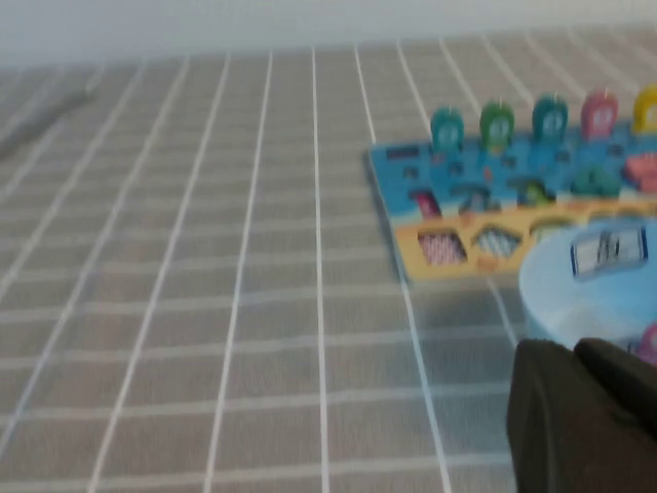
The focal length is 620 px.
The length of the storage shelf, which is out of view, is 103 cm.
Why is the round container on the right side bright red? The round container is not bright red; it is pale blue.
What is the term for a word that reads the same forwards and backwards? Such a word is called a palindrome.
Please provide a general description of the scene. A flat surface marked with a grid of pale lines occupies most of the view. On the right are a colorful board with shaped pieces and a round, pale blue container with objects inside. A dark object, possibly part of a gripper, extends into the lower right corner.
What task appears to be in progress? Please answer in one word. Sorting
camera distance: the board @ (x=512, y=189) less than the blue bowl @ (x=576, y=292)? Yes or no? No.
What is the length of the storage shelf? 103 cm
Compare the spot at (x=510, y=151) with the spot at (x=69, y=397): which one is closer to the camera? spot at (x=69, y=397)
